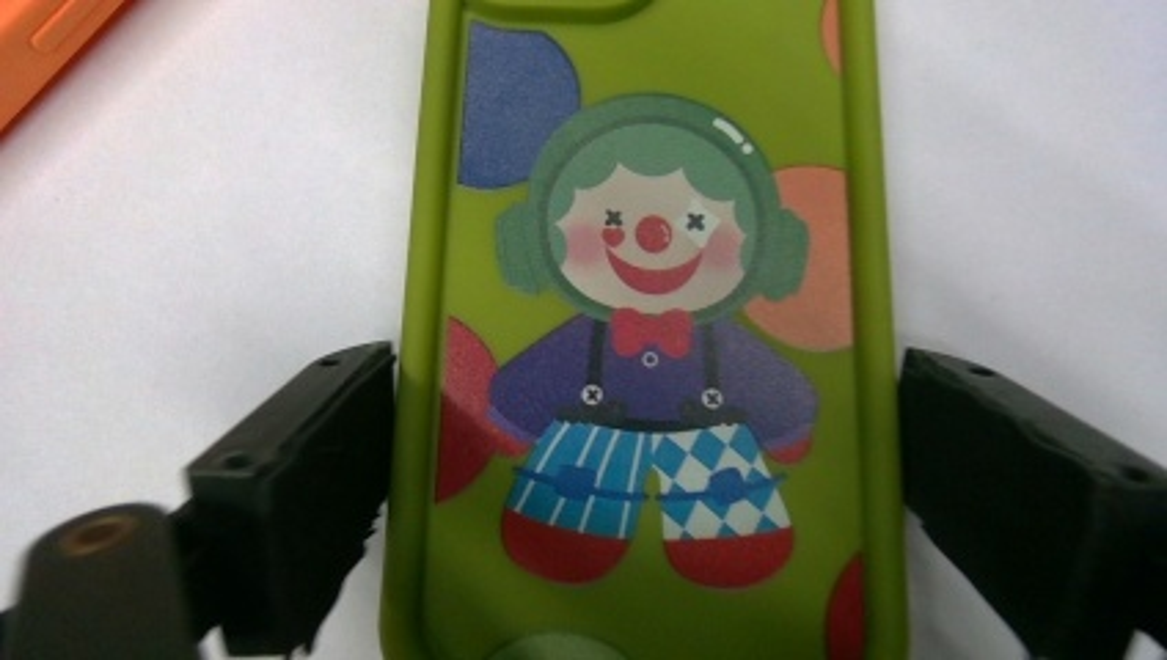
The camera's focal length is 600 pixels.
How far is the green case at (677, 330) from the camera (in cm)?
7.7
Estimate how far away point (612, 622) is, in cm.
7.0
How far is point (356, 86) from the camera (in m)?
0.107
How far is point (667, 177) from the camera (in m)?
0.076
